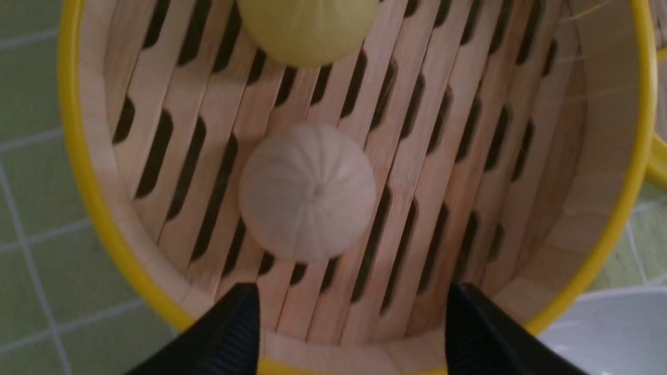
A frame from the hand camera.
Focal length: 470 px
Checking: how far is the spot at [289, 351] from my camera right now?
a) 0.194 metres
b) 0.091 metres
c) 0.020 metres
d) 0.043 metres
a

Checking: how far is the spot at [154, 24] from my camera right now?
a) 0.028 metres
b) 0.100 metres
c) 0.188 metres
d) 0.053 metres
c

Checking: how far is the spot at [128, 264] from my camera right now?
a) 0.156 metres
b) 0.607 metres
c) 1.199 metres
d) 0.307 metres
a

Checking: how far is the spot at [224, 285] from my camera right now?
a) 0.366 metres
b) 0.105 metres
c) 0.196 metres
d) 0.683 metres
c

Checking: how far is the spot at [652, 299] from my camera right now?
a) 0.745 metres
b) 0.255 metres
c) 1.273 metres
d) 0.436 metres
b

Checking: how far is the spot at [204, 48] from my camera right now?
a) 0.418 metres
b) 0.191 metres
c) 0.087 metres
b

